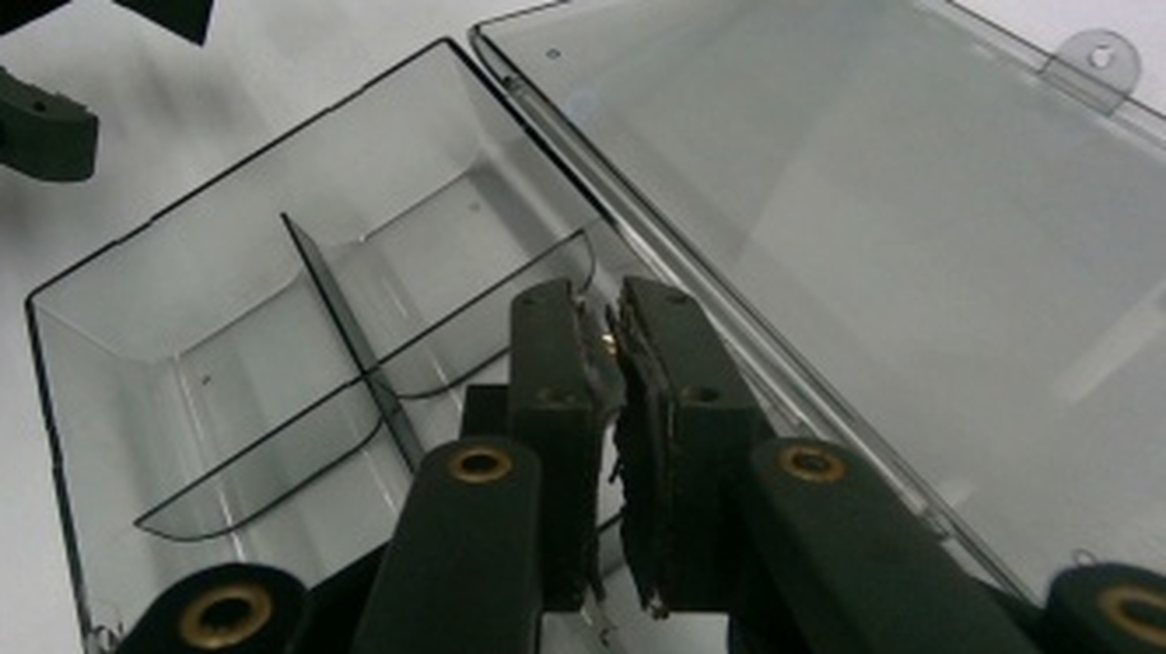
open gripper how much for the small latch? Tell me briefly.
Answer: Looks like 0.019 m.
What is the distance between the camera and the lid? Tell me briefly.
Answer: Somewhere near 0.173 m.
